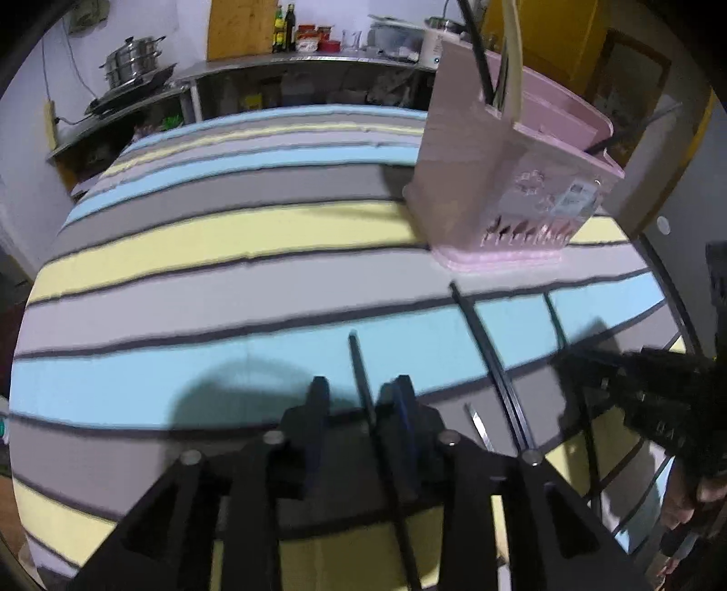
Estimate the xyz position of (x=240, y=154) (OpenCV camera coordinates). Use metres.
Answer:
(-0.120, -0.158, 0.231)

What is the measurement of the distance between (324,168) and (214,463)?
0.765ft

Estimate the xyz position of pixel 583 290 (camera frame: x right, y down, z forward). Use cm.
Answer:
(19.5, -1.9, 18.6)

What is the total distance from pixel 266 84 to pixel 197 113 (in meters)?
0.41

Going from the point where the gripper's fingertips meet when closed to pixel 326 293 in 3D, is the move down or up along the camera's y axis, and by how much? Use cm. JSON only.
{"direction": "up", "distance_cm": 4.5}

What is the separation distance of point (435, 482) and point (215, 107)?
143.7 centimetres

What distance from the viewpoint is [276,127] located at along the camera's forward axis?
0.941ft

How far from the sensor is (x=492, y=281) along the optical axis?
0.17m

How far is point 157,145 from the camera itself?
269mm

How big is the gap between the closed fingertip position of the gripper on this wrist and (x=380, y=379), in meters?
0.01

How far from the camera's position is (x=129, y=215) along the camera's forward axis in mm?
175

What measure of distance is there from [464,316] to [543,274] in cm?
9.6

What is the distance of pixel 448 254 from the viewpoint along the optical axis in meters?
0.18

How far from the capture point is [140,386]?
4.44 inches

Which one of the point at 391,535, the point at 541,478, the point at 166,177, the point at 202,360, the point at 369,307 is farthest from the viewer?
the point at 166,177

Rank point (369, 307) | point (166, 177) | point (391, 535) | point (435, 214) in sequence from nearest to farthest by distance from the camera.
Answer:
1. point (391, 535)
2. point (369, 307)
3. point (435, 214)
4. point (166, 177)

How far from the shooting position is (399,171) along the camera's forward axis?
0.767ft

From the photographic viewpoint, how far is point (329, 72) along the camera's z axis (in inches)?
36.39

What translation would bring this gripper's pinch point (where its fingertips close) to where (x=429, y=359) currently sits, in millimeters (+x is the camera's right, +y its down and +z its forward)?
(37, -10, 10)

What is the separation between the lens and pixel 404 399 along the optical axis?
0.323ft

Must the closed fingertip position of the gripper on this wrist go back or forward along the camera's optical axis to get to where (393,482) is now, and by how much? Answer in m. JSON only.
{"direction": "back", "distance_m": 0.022}

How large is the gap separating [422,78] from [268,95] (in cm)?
75.8

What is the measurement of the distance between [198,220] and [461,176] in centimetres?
18.4

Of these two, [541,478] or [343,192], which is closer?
[541,478]

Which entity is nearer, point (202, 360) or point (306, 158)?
point (202, 360)

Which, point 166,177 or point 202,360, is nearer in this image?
point 202,360

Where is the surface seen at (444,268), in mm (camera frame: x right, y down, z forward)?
(55, -28, 177)
